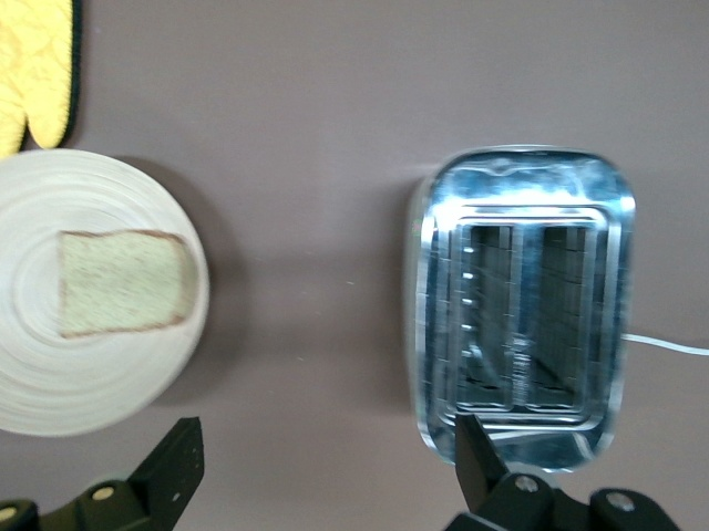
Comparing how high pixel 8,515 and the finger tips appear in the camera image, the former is lower.
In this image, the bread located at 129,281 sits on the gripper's left.
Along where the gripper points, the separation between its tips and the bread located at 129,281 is 33 centimetres.
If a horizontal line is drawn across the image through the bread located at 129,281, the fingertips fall below it.
